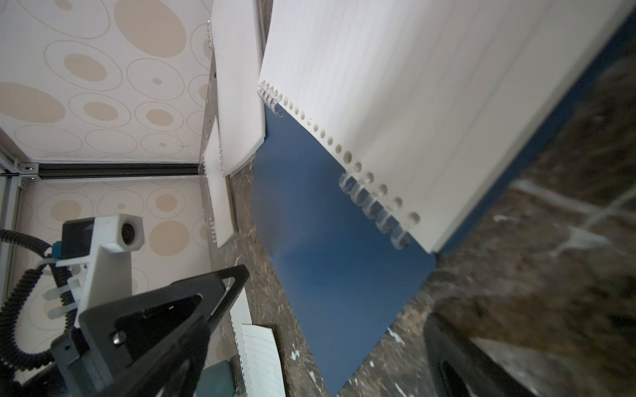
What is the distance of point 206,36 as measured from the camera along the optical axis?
440 mm

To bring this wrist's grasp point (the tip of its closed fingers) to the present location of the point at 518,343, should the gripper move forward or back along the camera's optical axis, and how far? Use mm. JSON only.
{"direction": "back", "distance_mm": 22}

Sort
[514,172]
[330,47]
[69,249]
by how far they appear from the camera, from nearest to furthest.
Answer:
[514,172], [330,47], [69,249]

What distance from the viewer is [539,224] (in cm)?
6.7

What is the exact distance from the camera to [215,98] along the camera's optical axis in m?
0.43

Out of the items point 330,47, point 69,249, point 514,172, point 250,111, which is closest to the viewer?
point 514,172

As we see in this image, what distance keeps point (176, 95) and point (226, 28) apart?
1.023ft

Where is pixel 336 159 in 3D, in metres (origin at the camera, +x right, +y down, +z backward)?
(0.012, -0.022, -0.140)

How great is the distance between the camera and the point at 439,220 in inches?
3.47

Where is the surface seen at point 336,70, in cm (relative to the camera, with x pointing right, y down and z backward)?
(1.2, -6.9, -13.1)

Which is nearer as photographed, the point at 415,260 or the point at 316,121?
the point at 415,260

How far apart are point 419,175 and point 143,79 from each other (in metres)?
0.61

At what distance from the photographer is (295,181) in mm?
187

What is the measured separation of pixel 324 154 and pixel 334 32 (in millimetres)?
66

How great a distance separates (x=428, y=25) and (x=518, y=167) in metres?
0.06

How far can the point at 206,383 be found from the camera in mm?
475

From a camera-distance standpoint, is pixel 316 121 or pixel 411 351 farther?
pixel 316 121

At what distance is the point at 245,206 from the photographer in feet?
1.04

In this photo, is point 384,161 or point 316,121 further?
point 316,121

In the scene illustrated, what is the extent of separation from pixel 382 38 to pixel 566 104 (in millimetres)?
73

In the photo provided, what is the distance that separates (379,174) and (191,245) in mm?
748

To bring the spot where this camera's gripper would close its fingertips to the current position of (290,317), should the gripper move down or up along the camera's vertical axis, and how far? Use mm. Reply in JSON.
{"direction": "down", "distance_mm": 60}

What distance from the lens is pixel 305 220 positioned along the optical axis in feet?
0.58

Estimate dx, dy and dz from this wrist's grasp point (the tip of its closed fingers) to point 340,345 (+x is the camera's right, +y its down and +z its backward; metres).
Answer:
(0.016, 0.044, -0.057)

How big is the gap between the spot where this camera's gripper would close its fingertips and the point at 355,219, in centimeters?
5.6

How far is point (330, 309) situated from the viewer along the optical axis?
0.16 metres

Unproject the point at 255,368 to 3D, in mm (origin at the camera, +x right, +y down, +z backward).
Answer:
(-89, 237, -329)
